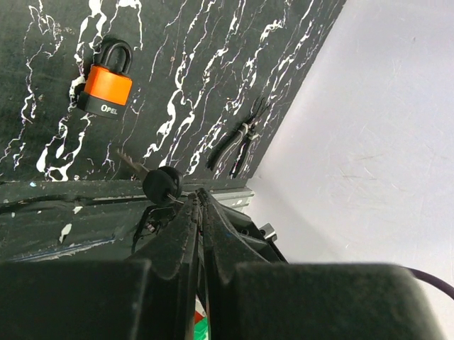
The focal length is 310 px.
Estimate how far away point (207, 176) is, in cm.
56.3
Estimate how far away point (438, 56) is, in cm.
57.5
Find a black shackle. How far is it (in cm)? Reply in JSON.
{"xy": [116, 44], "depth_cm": 27.6}
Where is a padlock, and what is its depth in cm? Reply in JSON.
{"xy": [104, 95], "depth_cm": 28.0}
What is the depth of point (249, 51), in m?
0.458
